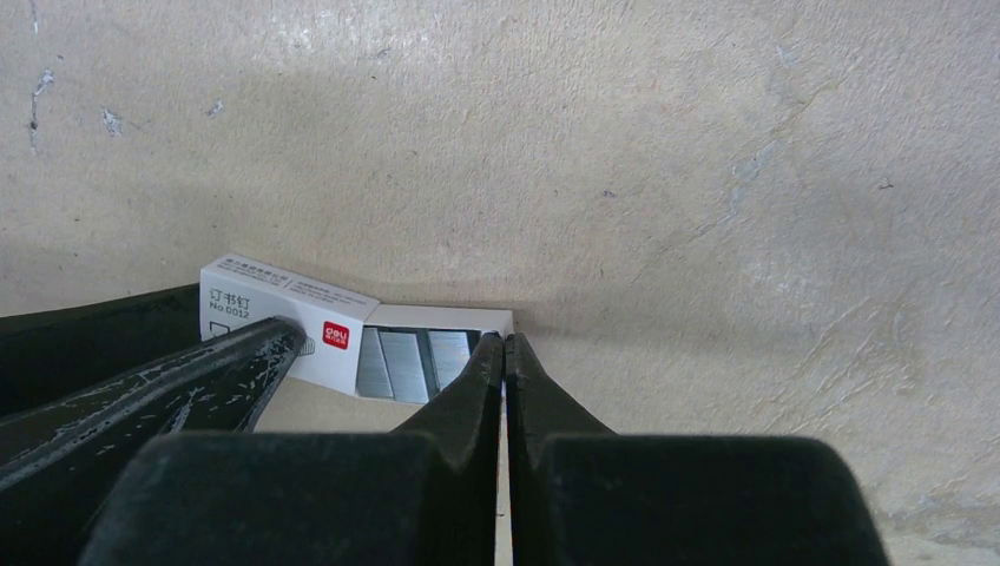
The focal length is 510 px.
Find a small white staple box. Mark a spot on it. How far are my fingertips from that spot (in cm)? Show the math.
Where the fingertips would meet: pixel (504, 343), depth ≈ 15.0 cm
Small white staple box: pixel (251, 291), depth ≈ 15.8 cm
Ahead = object depth − fingertip depth = 15.8 − 15.0 = 0.8 cm
Right of the fingertips ≈ -7.8 cm
Down from the fingertips ≈ -1.5 cm
Straight-line distance = √(ahead² + right² + down²) = √(0.8² + (-7.8)² + (-1.5)²) = 8.0 cm
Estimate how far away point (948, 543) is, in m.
0.17
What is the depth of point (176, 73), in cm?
14.6
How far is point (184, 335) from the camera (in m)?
0.16
